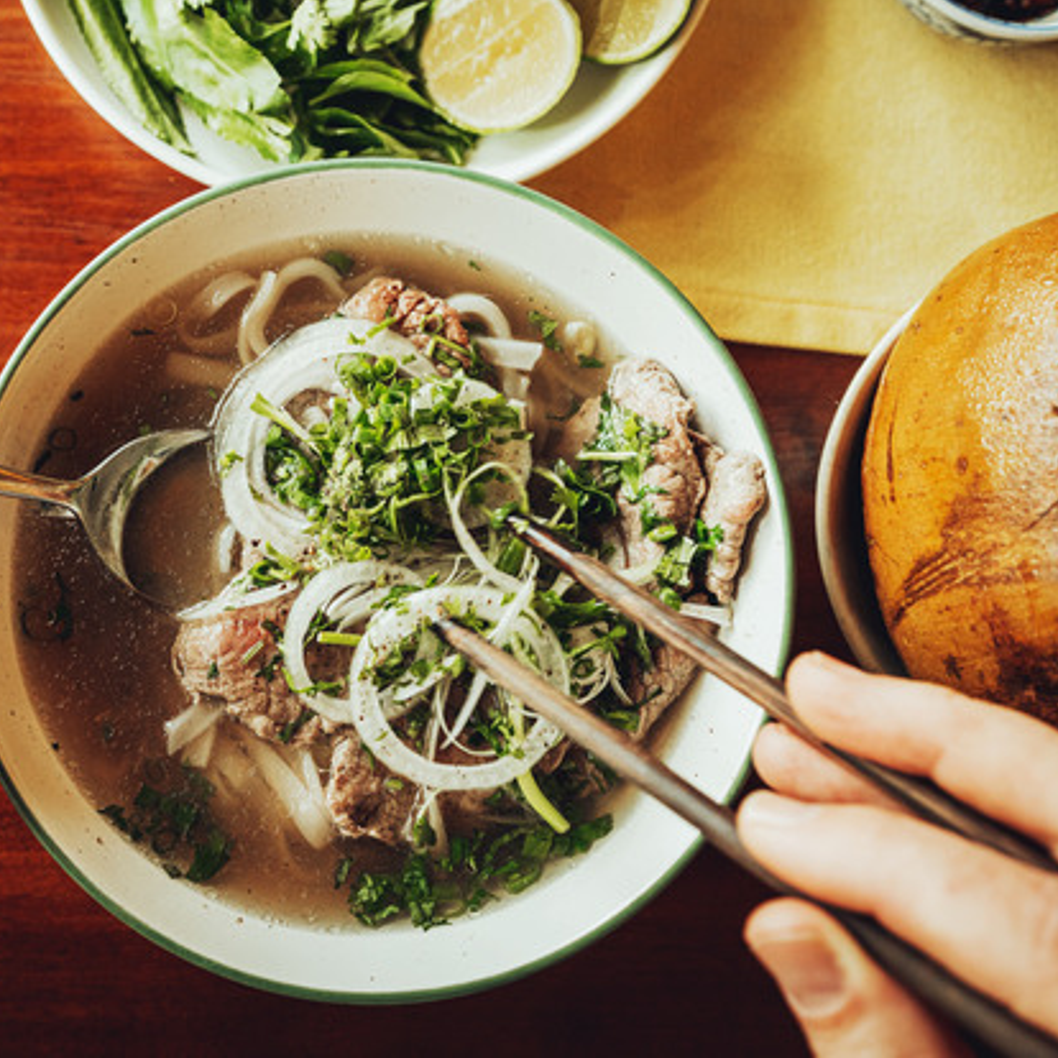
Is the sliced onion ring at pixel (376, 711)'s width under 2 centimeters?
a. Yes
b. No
b. No
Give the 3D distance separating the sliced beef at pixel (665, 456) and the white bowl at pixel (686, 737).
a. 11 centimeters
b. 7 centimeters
b. 7 centimeters
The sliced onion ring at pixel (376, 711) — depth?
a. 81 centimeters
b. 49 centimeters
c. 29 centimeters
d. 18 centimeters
c. 29 centimeters
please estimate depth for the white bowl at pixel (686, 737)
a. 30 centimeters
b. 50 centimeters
a. 30 centimeters
